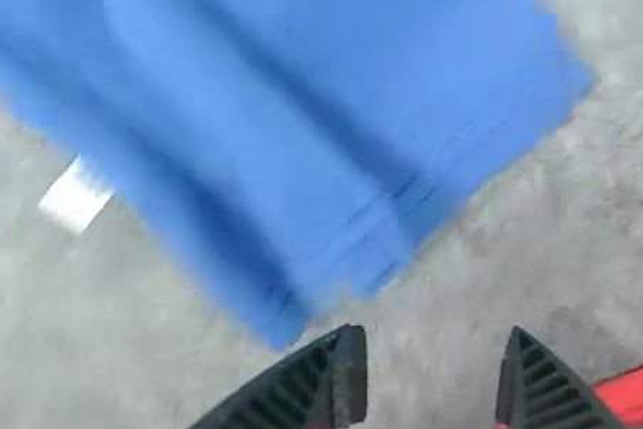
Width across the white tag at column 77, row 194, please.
19 mm or so.

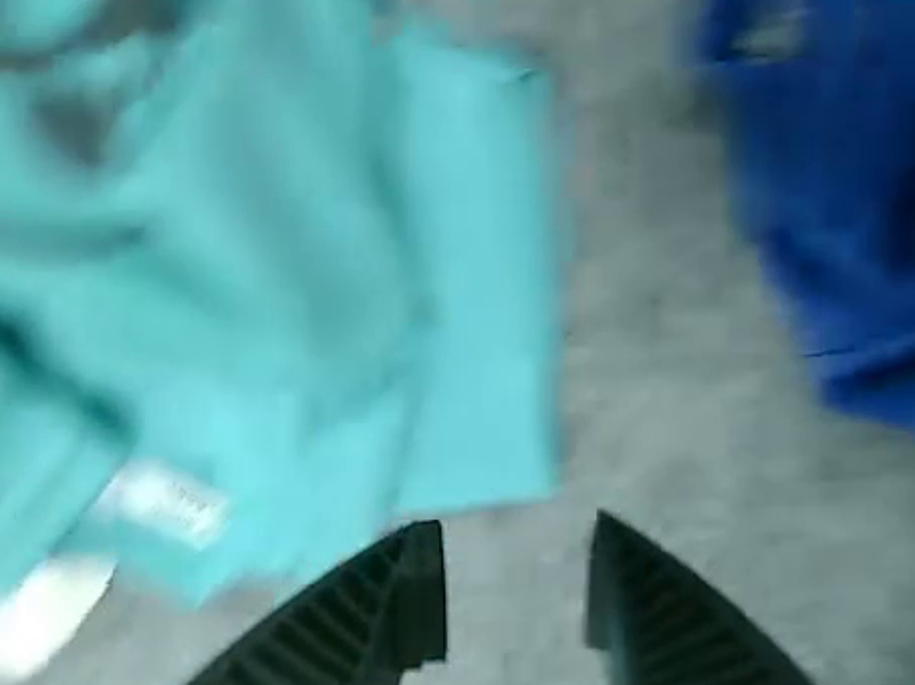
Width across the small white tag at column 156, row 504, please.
16 mm or so.

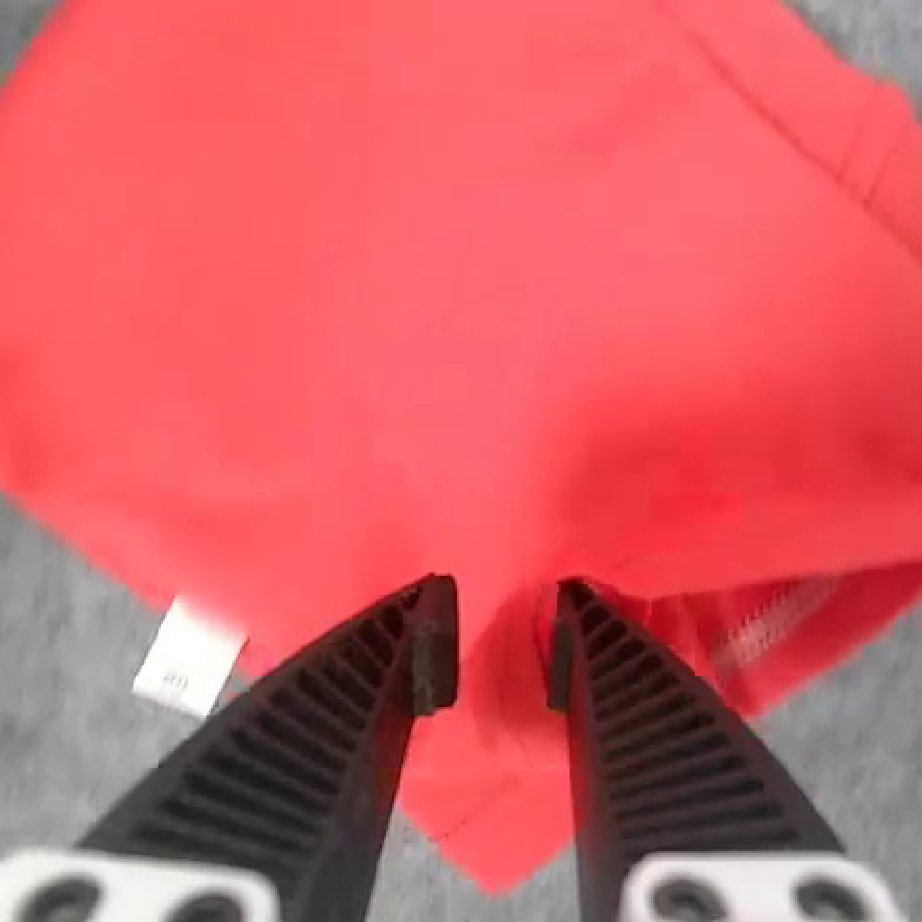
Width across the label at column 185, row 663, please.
17 mm or so.

